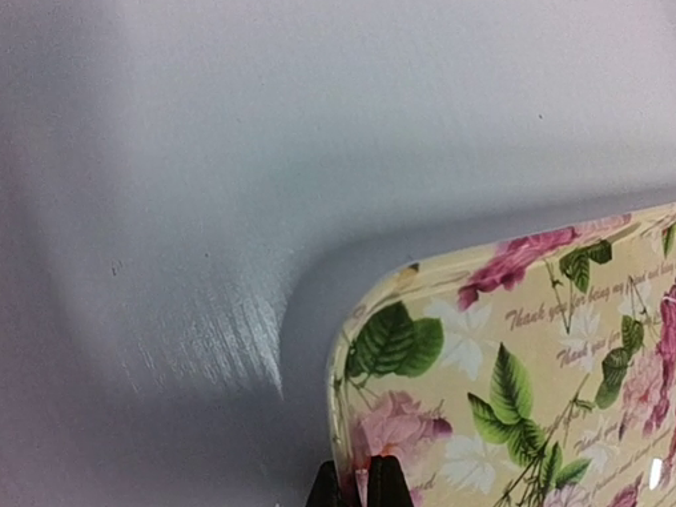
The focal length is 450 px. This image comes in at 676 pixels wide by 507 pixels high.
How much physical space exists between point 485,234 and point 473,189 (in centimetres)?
1.2

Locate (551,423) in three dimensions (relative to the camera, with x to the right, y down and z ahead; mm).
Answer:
(65, 52, 121)

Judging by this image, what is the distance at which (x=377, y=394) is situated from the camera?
0.098m

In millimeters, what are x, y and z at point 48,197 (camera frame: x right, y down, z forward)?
(-55, -10, 74)

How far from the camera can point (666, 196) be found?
0.508ft

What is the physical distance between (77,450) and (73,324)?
0.086 ft

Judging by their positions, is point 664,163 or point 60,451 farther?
point 664,163

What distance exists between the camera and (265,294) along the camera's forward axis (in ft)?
0.301

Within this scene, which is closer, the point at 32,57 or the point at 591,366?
the point at 32,57

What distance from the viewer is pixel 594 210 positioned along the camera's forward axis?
13.3cm

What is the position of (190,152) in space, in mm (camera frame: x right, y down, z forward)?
(-29, -20, 85)

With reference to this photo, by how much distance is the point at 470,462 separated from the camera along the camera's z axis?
0.109m

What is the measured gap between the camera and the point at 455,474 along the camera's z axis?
107mm

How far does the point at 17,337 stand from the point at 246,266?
0.049 meters

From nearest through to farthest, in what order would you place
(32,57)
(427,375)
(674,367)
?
1. (32,57)
2. (427,375)
3. (674,367)

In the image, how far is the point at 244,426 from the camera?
90 millimetres

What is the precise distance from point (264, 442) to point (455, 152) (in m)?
0.083

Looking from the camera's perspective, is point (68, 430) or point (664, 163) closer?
point (68, 430)

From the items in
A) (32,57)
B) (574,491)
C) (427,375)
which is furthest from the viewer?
(574,491)

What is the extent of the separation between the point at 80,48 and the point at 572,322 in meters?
0.147

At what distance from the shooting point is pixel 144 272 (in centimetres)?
8.2

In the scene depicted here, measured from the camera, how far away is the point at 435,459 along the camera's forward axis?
0.104 meters
